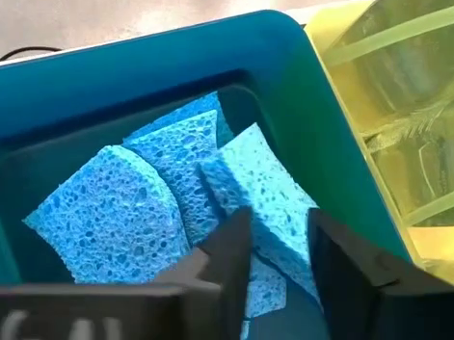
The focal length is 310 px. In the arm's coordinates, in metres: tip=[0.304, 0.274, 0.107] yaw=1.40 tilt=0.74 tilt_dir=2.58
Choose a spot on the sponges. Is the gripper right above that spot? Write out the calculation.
Sponges: at (181, 199)
Going straight down, the gripper lands at: (266, 230)
Error right in the picture ~ -0.031 m
Error up in the picture ~ 0.017 m
Picture right, in the arm's axes = (cos(yaw), sin(yaw)) = (cos(1.40), sin(1.40)) = (0.170, 0.985)
Picture up, in the arm's axes = (-sin(yaw), cos(yaw)) = (-0.985, 0.170)
Move = error right * picture right + error up * picture up = -0.031 * (0.170, 0.985) + 0.017 * (-0.985, 0.170) = (-0.022, -0.028) m
Target = tip + move = (0.304, 0.274) + (-0.022, -0.028) = (0.282, 0.246) m
Distance to move = sqrt((-0.022)**2 + (-0.028)**2) = 0.036 m
Lined up (within 0.02 m)? 0.036 >= 0.02, so no
